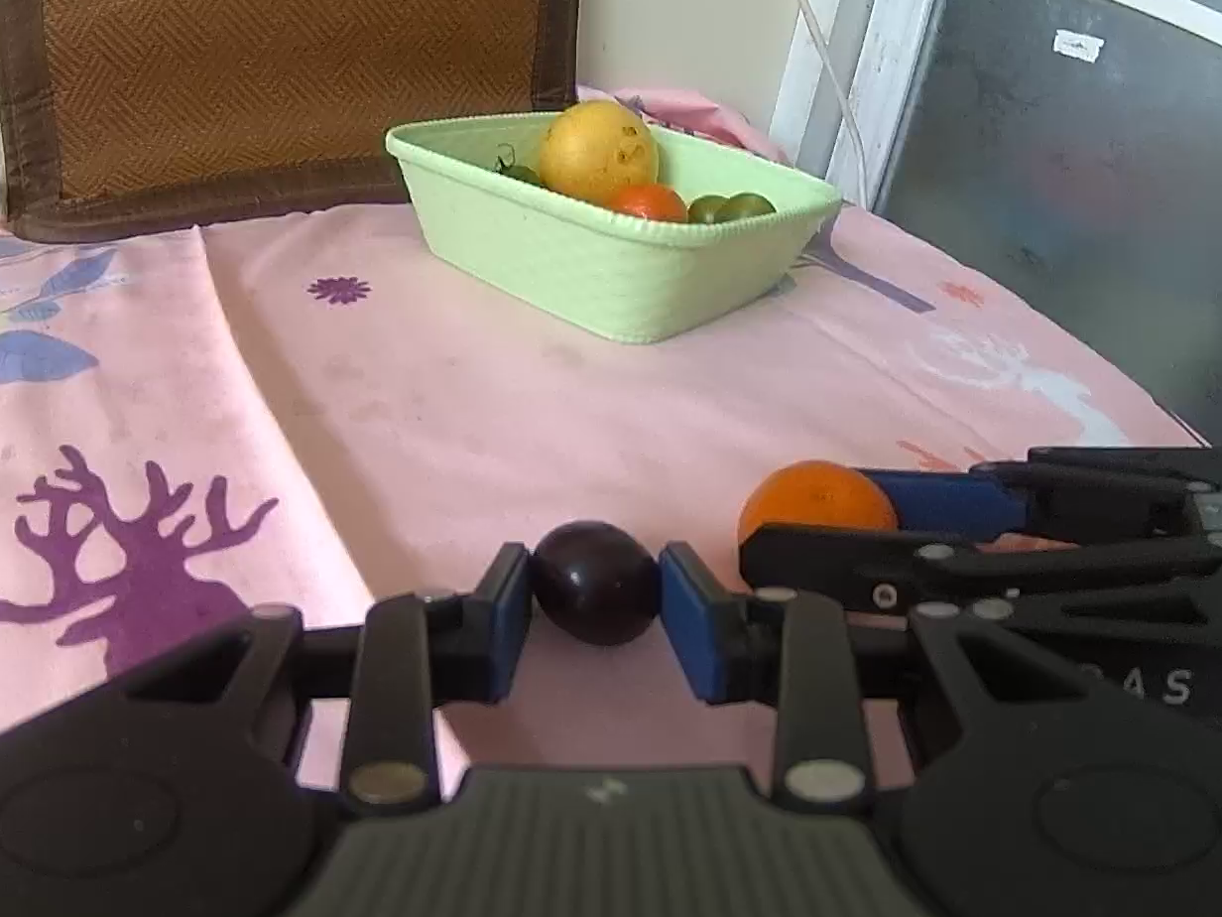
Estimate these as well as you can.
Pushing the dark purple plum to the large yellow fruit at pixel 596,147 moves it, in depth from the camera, farther
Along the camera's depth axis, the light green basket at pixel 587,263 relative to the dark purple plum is farther.
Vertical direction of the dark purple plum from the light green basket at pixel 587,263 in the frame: down
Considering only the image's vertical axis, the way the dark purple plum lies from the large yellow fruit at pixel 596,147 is down.
